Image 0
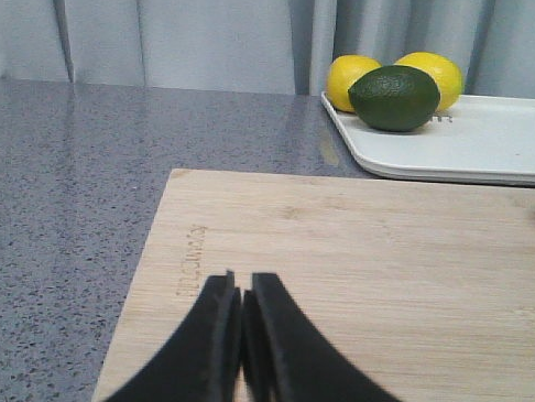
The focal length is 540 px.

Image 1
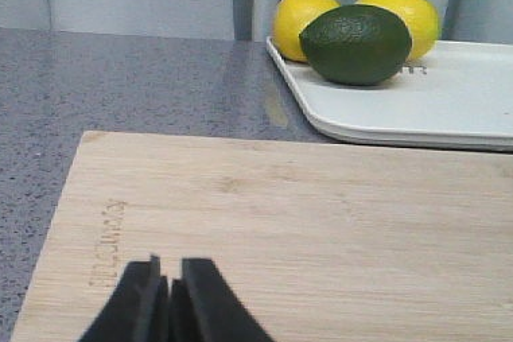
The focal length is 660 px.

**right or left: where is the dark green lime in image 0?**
Right.

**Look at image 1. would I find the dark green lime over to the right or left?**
Right.

